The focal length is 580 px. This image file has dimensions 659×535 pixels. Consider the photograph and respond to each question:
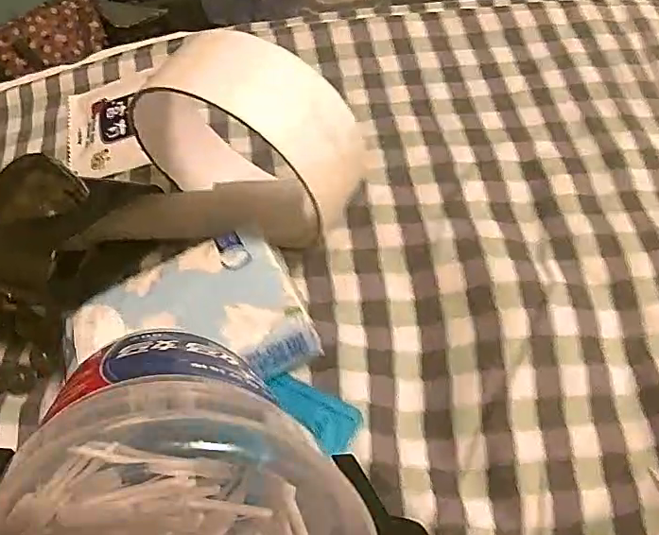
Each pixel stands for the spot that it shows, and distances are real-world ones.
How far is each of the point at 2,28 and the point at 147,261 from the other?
1382 mm

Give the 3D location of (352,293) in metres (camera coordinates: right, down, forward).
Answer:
(0.008, 0.008, 0.194)

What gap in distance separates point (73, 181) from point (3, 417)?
92 mm

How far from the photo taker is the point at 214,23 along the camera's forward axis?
1.324 meters

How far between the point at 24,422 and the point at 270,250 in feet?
0.353

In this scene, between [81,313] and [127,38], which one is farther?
[127,38]

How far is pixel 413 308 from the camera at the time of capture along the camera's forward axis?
18.8cm

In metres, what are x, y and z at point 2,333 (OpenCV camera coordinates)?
(-0.125, 0.025, 0.199)

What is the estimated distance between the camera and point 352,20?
268 millimetres

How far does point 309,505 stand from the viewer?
80mm

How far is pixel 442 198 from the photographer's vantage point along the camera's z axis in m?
0.211

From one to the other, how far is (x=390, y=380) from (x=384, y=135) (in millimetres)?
105

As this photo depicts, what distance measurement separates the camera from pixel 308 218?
0.199 metres

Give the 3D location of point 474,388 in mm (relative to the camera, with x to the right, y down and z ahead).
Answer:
(45, 35, 169)

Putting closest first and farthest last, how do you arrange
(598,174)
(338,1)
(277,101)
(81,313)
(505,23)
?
1. (277,101)
2. (81,313)
3. (598,174)
4. (505,23)
5. (338,1)

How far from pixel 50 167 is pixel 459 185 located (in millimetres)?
150

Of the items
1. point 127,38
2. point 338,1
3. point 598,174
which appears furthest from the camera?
point 127,38

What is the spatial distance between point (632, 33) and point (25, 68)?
4.621ft

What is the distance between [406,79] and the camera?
0.248 m

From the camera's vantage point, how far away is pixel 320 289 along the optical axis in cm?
19.7

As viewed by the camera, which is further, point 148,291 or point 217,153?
point 217,153

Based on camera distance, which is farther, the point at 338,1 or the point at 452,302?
the point at 338,1

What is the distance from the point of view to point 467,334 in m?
0.180
